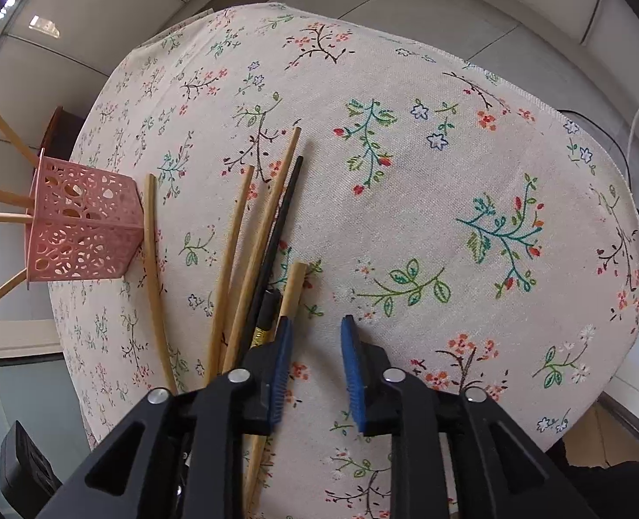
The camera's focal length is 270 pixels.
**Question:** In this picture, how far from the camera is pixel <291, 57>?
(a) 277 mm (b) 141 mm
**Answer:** b

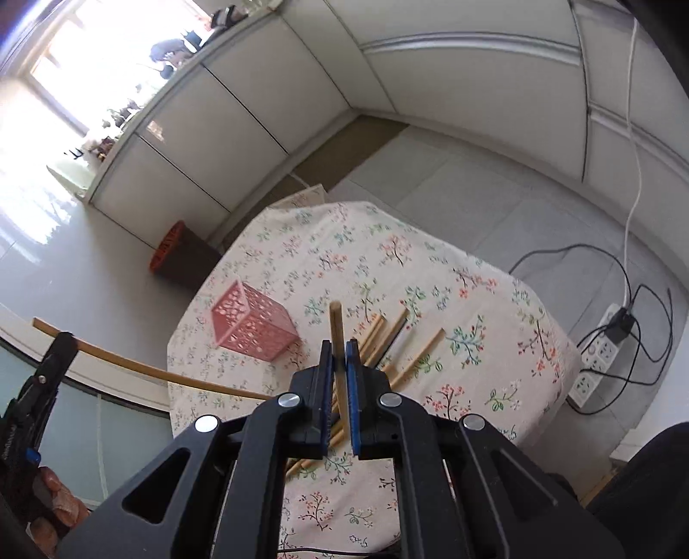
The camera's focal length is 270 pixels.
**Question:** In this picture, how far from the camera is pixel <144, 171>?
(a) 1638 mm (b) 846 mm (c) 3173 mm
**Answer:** b

